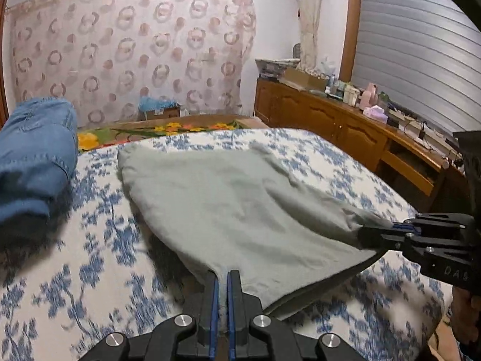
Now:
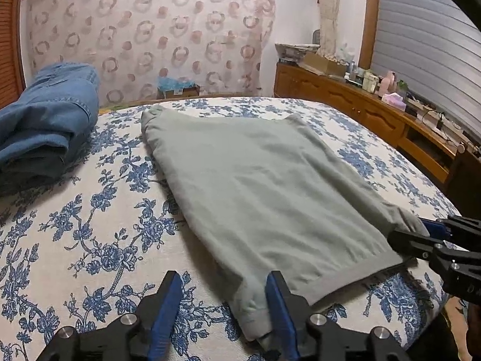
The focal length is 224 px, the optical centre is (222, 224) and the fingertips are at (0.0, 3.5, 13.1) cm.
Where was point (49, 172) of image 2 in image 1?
[32, 236]
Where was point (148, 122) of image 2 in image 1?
[124, 162]
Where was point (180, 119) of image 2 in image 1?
[152, 157]
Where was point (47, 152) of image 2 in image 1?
[28, 218]
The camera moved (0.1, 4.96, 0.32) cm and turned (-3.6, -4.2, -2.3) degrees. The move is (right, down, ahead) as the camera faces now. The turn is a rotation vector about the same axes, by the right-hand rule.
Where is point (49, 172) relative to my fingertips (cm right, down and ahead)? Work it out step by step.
Same point in image 1: (32, 236)
Lens distortion: too large to triangulate
Depth ~ 18.3 cm
Right of the camera ~ -18.8 cm
Down from the camera ~ -5.6 cm
Offset = (right, down, depth) - fingertips = (-18.8, -5.6, 18.3) - (0.0, 3.5, 13.1) = (-18.8, -9.1, 5.2) cm
Would closing now pinch that exact spot? no
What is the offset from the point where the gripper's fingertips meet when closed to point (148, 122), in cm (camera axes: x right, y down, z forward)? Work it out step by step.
Same point in image 1: (124, 162)
Lens distortion: too large to triangulate
Depth ~ 26.6 cm
Right of the camera ~ -10.0 cm
Down from the camera ~ -13.7 cm
Offset = (right, down, depth) - fingertips = (-10.0, -13.7, 26.6) - (0.0, 3.5, 13.1) = (-10.0, -17.2, 13.5) cm
Would closing now pinch that exact spot? no
